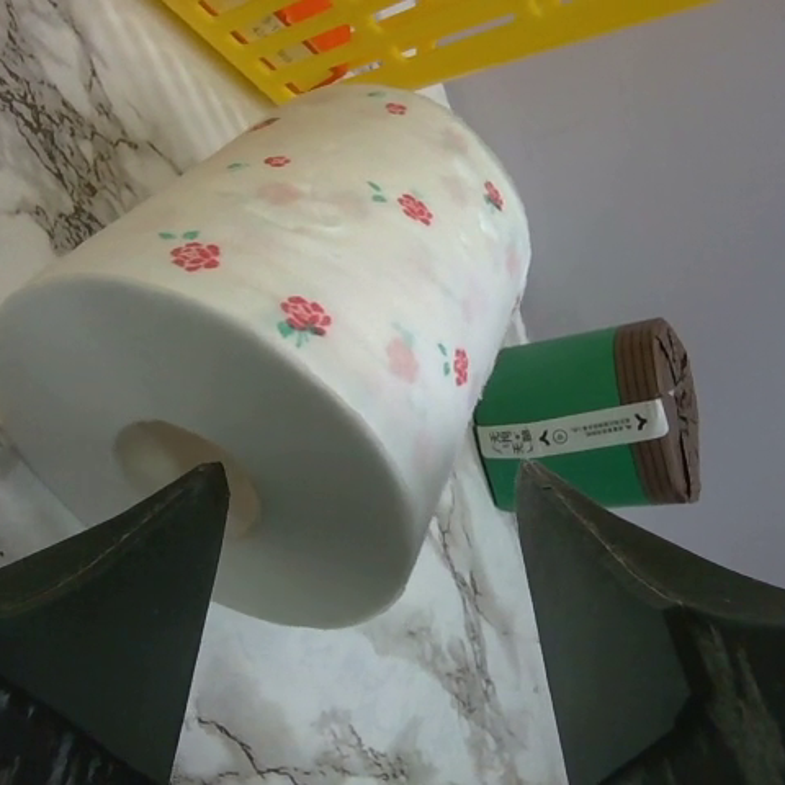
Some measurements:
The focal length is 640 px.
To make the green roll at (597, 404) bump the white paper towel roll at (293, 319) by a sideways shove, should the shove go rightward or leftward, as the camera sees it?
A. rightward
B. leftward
B. leftward
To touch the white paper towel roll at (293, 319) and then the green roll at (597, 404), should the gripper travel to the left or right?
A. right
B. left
A. right
